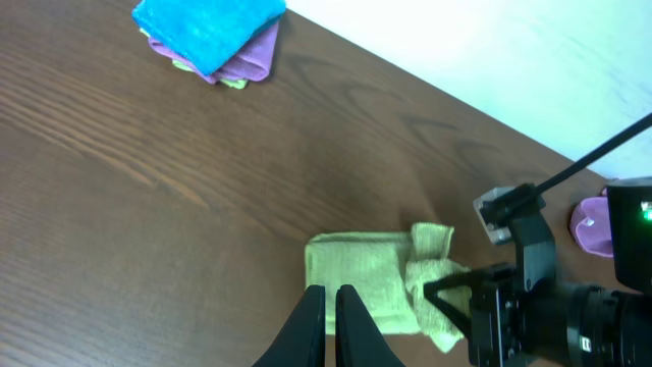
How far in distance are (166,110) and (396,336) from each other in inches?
14.69

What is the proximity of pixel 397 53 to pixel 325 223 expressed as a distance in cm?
32.2

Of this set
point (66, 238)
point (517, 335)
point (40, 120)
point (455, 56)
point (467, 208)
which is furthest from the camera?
point (455, 56)

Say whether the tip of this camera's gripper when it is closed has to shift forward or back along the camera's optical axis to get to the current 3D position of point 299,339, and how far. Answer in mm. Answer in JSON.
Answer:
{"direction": "back", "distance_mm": 33}

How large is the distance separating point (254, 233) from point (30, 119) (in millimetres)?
254

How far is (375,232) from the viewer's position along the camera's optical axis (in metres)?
0.416

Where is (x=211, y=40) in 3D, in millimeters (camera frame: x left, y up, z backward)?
(130, 160, -365)

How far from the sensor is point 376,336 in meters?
0.064

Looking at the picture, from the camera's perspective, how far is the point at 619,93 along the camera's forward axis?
0.498 m

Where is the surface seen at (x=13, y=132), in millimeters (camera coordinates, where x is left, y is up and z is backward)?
(311, 52, -324)

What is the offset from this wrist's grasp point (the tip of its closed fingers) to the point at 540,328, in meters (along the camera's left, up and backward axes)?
(-0.143, -0.063, -0.124)

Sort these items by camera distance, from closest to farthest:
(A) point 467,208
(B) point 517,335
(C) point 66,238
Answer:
(B) point 517,335
(C) point 66,238
(A) point 467,208

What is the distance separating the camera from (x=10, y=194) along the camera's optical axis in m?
0.304

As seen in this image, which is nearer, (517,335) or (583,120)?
(517,335)

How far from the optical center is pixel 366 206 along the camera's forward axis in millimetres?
427

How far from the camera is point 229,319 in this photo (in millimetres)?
325

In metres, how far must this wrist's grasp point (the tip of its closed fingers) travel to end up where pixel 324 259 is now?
0.284

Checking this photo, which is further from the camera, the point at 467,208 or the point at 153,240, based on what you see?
the point at 467,208

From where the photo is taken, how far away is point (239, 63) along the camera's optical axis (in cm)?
40.9

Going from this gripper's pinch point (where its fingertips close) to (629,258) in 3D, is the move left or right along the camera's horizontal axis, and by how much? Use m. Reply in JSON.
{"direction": "right", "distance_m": 0.163}

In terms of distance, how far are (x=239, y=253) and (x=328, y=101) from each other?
9.69 inches

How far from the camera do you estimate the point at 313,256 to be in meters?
0.372

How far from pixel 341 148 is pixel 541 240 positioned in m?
0.265

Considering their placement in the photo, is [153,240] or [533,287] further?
[153,240]

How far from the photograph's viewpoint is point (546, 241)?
0.805 feet

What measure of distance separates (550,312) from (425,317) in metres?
0.137

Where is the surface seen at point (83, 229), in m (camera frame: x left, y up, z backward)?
(0.234, -0.043, -0.312)
